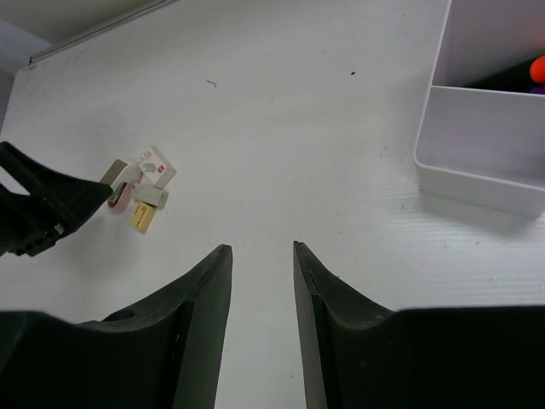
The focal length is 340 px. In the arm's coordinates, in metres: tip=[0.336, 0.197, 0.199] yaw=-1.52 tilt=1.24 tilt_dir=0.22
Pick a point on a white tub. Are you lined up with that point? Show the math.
White tub: pixel (477, 145)
Spot straight below the gripper: (356, 285)
Error right in the picture ≈ 0.110 m
Error up in the picture ≈ 0.097 m
Picture right, in the arm's axes = (cos(yaw), sin(yaw)) = (cos(-1.52), sin(-1.52)) = (0.051, -0.999)
Picture up, in the arm's axes = (-sin(yaw), cos(yaw)) = (0.999, 0.051)
Move = error right × picture right + error up × picture up = 0.110 × (0.051, -0.999) + 0.097 × (0.999, 0.051) = (0.103, -0.105) m
Target = tip + move = (0.336, 0.197) + (0.103, -0.105) = (0.439, 0.092) m
Length of the move = √(0.103² + (-0.105)²) = 0.147 m
Lined up (within 0.02 m)? 0.147 ≥ 0.02, so no
